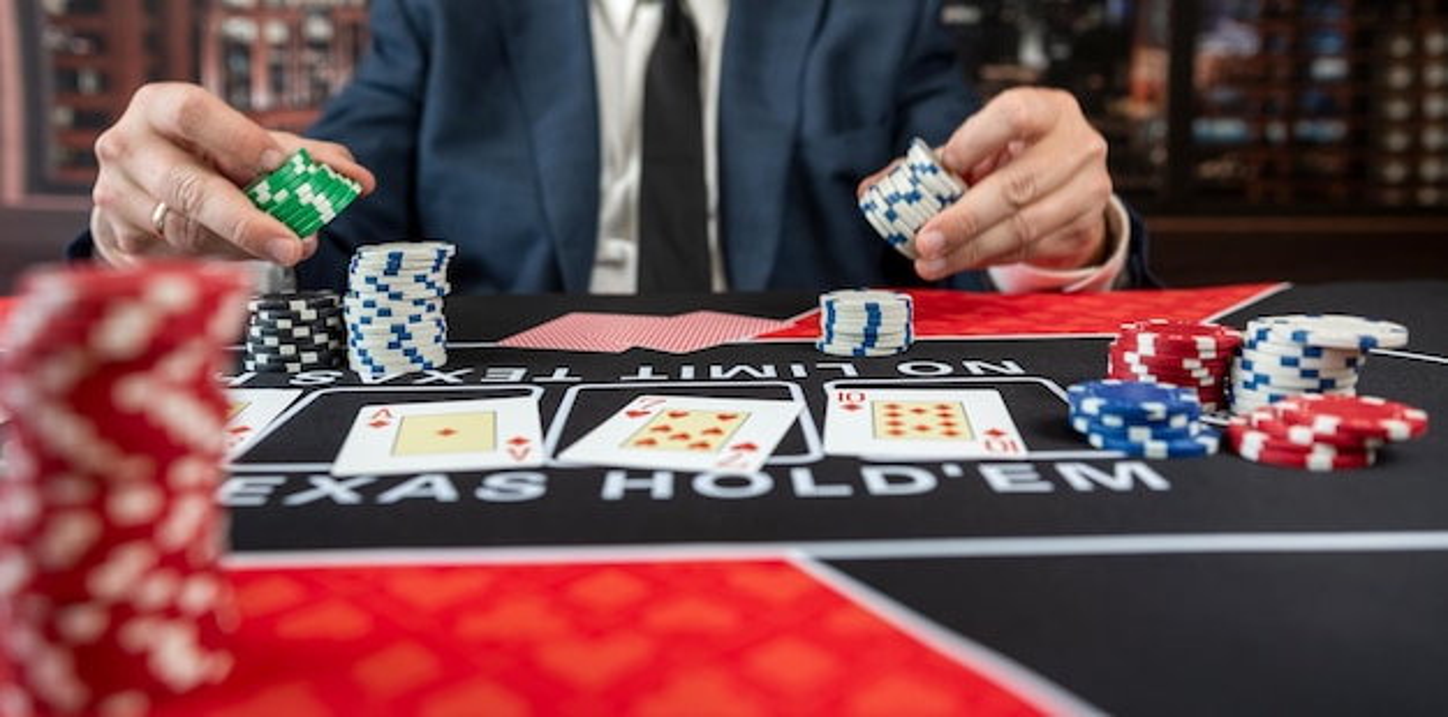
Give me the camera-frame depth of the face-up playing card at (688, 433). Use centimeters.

69.9 cm from the camera.

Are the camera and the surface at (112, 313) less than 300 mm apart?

No

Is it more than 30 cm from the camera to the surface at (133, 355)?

Yes

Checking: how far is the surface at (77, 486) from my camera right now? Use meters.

I'd estimate 0.525 m.

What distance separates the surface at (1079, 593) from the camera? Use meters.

About 0.572 m.

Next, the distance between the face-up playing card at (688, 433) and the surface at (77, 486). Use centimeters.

Just about 24.1 cm.

